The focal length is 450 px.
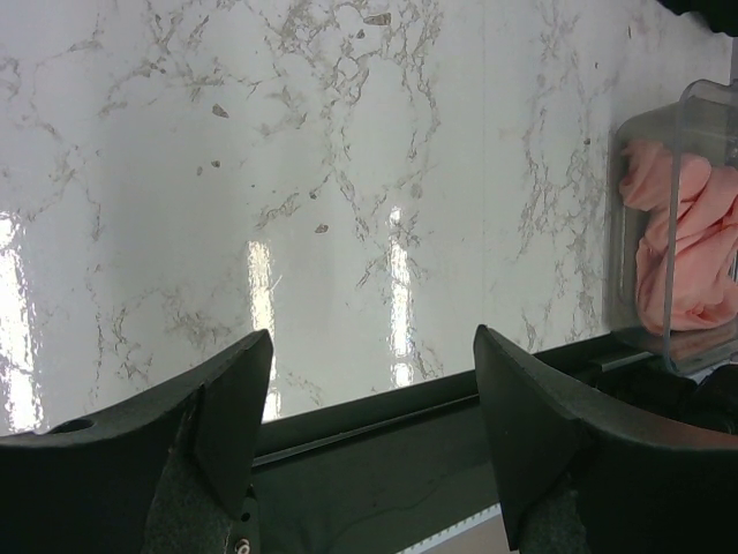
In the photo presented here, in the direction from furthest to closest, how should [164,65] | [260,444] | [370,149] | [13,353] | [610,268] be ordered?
[610,268]
[370,149]
[260,444]
[164,65]
[13,353]

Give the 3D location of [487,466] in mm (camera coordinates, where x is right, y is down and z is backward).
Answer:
(113, 190, -455)

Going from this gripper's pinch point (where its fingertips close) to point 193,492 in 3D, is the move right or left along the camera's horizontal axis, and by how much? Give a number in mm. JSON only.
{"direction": "left", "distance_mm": 33}

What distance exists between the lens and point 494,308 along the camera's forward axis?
1.458ft

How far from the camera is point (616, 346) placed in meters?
0.576

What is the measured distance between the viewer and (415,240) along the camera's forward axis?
38.5 cm

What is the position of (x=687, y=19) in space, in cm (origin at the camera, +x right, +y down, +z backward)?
(41.0, -34.1, -58.7)

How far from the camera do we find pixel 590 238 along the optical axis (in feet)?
1.705

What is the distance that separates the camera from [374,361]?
0.375 metres

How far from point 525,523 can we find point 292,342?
0.832ft

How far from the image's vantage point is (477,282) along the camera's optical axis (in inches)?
16.90

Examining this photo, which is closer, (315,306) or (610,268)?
(315,306)

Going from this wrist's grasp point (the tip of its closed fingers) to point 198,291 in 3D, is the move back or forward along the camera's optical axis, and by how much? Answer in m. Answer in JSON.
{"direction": "forward", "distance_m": 0.146}

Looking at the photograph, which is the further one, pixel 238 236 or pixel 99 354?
pixel 238 236

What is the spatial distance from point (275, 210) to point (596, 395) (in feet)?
0.870

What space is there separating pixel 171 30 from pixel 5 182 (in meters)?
0.128

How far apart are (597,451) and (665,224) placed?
578mm

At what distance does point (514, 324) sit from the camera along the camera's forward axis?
18.26 inches

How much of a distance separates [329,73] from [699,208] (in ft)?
1.635

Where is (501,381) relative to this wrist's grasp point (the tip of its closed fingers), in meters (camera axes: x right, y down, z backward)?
(0.034, 0.008, 0.034)

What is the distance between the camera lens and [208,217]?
294 mm

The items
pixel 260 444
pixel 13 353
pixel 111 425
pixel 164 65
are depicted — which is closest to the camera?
pixel 111 425

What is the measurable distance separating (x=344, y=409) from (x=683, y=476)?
0.333 m

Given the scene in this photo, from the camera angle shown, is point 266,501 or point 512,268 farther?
point 512,268

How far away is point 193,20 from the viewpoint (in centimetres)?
27.7

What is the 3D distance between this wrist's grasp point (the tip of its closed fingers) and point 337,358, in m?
0.213

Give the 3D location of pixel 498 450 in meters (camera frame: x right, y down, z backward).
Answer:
(0.033, 0.046, -0.120)
